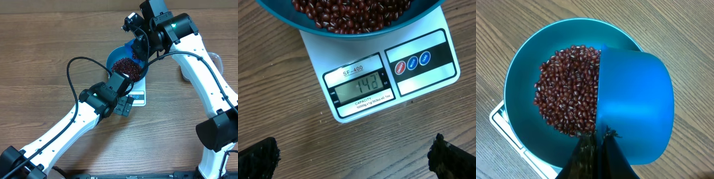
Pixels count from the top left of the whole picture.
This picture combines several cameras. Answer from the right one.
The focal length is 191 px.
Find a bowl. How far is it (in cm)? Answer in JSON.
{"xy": [519, 90], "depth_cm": 23.2}
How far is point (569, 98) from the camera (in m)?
0.256
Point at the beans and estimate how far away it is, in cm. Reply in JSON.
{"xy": [568, 94], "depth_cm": 25.7}
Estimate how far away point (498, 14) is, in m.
0.316
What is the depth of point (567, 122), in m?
0.255
